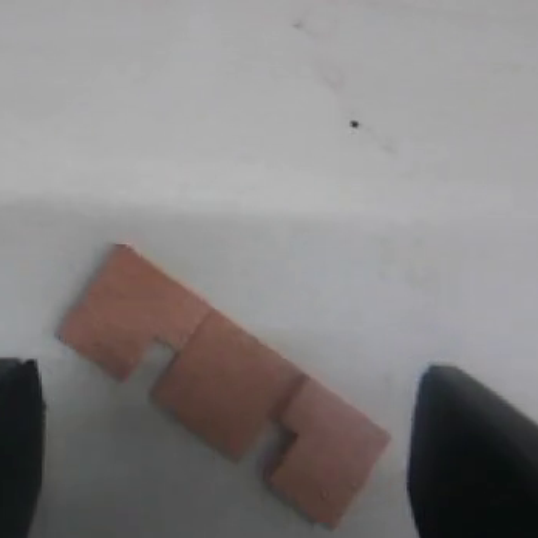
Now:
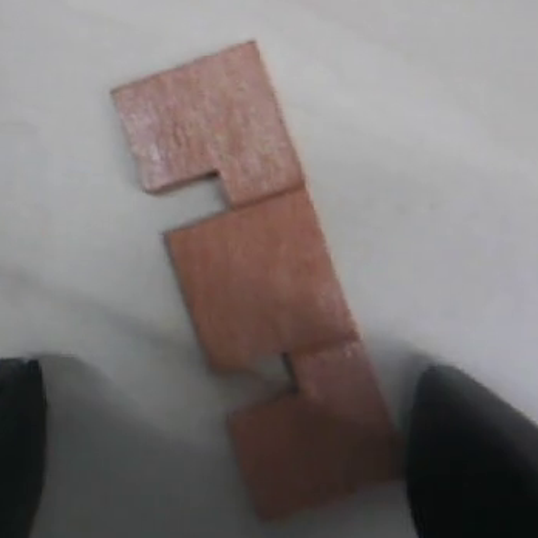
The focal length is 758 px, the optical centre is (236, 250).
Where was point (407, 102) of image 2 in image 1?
[32, 151]
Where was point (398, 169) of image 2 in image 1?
[41, 199]
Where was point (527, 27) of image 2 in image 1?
[99, 75]
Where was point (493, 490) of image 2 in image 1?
on the gripper
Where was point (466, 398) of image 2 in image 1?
on the gripper
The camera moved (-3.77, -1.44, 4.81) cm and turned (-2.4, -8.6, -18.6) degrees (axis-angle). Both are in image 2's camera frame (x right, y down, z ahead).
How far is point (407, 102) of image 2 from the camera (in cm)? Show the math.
In image 1: (32, 151)
Lens distortion: small
Without the rotation = (32, 151) rotated by (2.4, 8.6, 18.6) degrees = (193, 81)
Shift in x = 193 − 407 = -214 px
Pixels from centre = 193 − 236 = -43 px
Depth = (focal length × move right − pixels from centre × move ahead) ÷ shift = (758 × (-3.77) − (-43) × 4.81) ÷ (-214) = (-2857.66 − (-206.83)) ÷ (-214) = -2650.83 ÷ (-214) = 12.4 cm
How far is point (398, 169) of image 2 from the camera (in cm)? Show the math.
In image 1: (41, 199)
Lens distortion: small
Without the rotation = (41, 199) rotated by (2.4, 8.6, 18.6) degrees = (187, 129)
Shift in x = 187 − 398 = -211 px
Pixels from centre = 187 − 236 = -49 px
Depth = (focal length × move right − pixels from centre × move ahead) ÷ shift = (758 × (-3.77) − (-49) × 4.81) ÷ (-211) = (-2857.66 − (-235.69)) ÷ (-211) = -2621.97 ÷ (-211) = 12.4 cm
